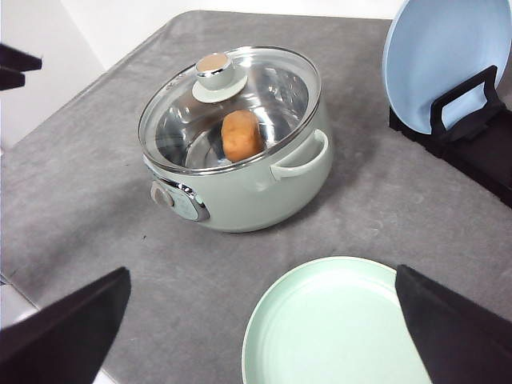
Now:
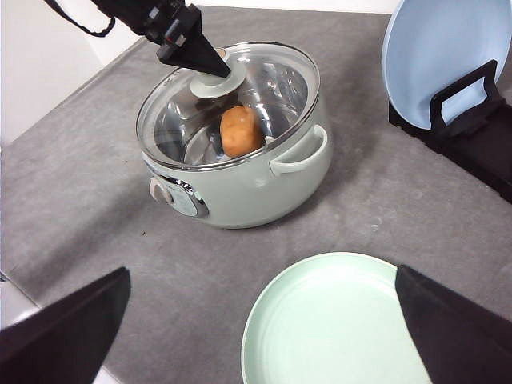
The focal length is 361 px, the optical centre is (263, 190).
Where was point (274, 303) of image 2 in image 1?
[275, 307]
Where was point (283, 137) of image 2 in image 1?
[284, 141]
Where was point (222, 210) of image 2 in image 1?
[223, 213]
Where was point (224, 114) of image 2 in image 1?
[225, 118]
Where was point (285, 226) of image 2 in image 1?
[285, 230]
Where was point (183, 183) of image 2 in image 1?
[184, 187]
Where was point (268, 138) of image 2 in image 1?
[269, 142]
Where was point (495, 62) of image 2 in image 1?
[495, 67]
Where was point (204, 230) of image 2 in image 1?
[204, 234]
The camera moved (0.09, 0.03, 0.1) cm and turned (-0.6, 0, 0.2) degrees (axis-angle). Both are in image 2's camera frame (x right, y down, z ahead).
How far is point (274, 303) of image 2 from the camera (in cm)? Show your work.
Match in image 1: (275, 307)
Lens distortion: small
Corrected for the turn = (275, 307) rotated by (0.6, 0, -0.2) degrees = (275, 303)
Parallax in x = 275 - 274 = 1 px, too small to triangulate
Estimated depth: about 39.8 cm
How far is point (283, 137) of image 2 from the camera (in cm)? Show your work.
Match in image 1: (284, 141)
Lens distortion: small
Corrected for the turn = (284, 141) rotated by (0.6, 0, -0.2) degrees = (284, 137)
Parallax in x = 284 - 283 = 1 px, too small to triangulate
Estimated depth: about 38.8 cm
